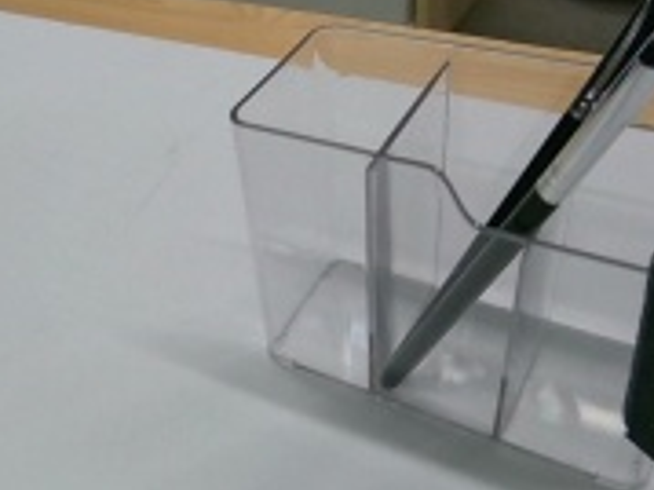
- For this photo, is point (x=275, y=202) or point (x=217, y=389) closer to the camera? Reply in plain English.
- That would be point (x=275, y=202).
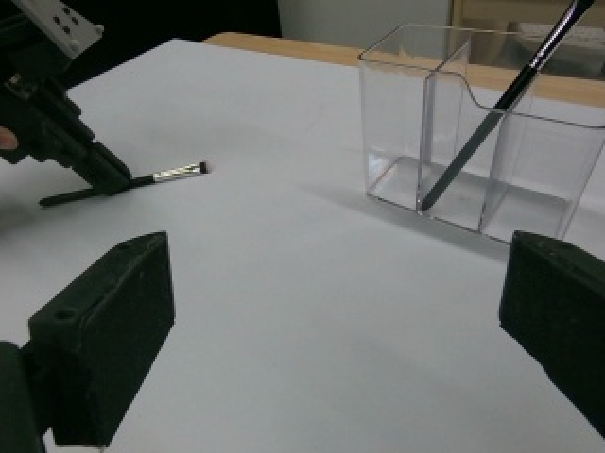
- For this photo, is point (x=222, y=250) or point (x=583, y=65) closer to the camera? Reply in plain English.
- That would be point (x=583, y=65).
